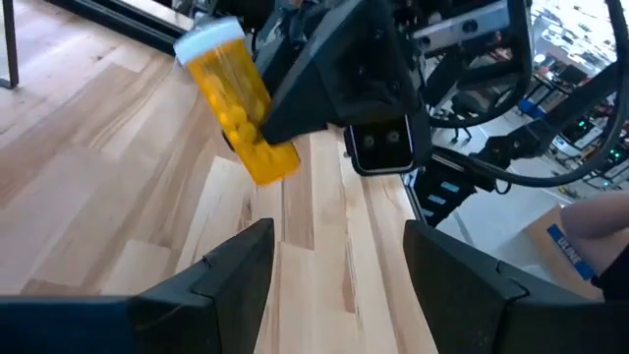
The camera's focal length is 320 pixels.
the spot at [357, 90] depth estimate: 157 mm
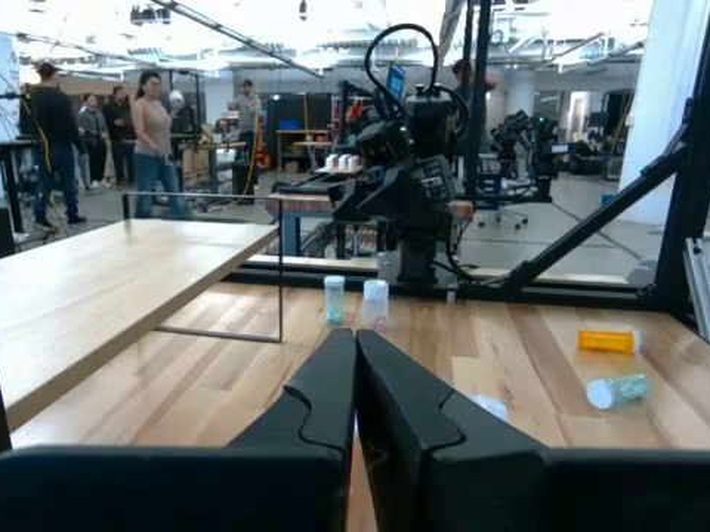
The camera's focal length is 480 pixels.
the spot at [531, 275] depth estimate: 748 mm
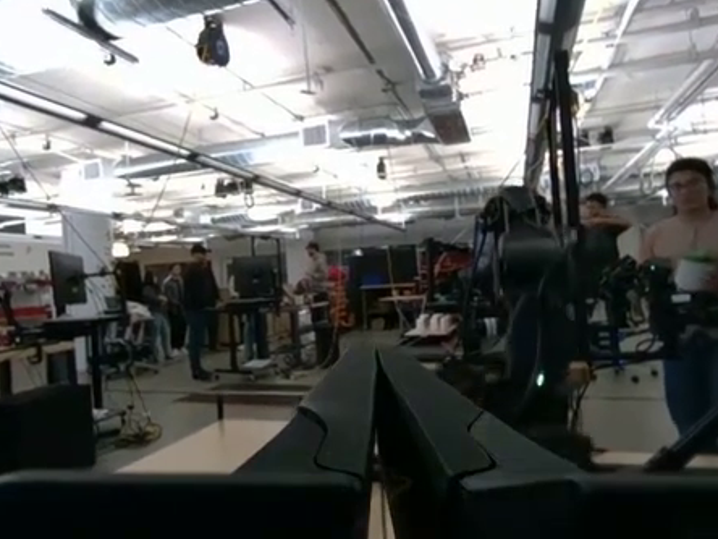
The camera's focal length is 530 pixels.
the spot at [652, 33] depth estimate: 3896 mm
